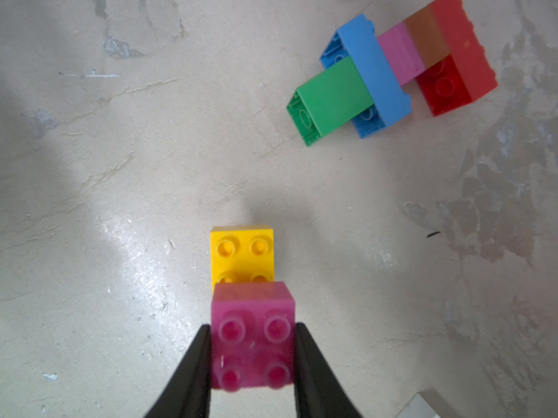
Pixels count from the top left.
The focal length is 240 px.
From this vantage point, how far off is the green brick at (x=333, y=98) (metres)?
about 0.144 metres
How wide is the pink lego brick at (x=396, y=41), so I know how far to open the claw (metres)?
about 0.019 metres
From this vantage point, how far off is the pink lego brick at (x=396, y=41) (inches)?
about 5.7 inches
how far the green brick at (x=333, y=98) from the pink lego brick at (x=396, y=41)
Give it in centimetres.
about 5.2 centimetres
